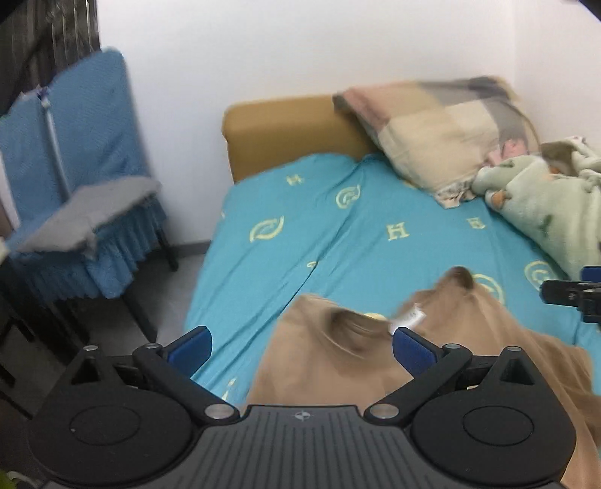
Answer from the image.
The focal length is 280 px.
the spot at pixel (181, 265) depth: 1.059 m
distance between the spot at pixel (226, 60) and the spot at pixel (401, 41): 0.538 m
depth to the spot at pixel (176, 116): 0.774 m
